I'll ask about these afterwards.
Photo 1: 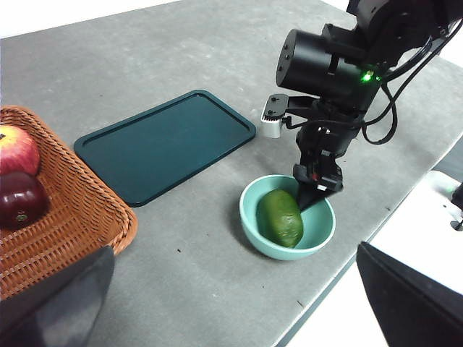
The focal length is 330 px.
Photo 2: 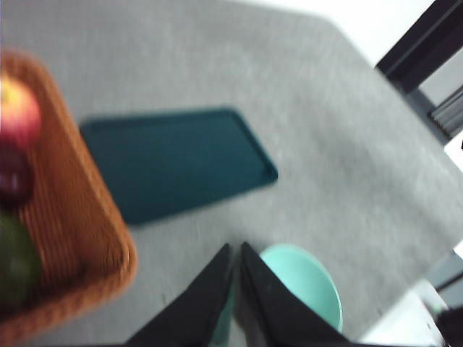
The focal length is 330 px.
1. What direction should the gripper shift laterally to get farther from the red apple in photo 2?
right
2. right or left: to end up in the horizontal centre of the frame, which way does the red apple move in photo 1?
right
